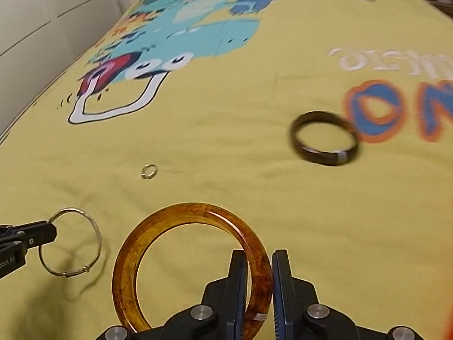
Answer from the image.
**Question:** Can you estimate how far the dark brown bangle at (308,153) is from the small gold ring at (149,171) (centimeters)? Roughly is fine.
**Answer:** about 18cm

